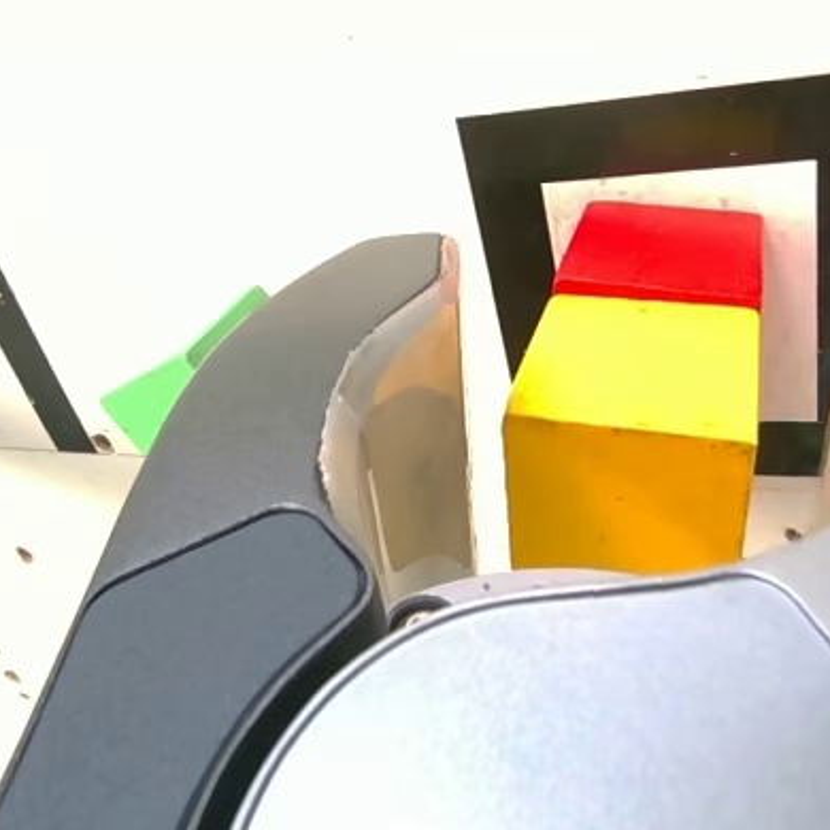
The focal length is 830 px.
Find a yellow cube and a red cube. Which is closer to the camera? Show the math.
Yellow cube: at (633, 426), depth ≈ 13.1 cm
Red cube: at (662, 256), depth ≈ 17.2 cm
Depths: 13.1 < 17.2
Answer: yellow cube
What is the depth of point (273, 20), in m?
0.200
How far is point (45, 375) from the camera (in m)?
0.297
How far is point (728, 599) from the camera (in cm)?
5.9
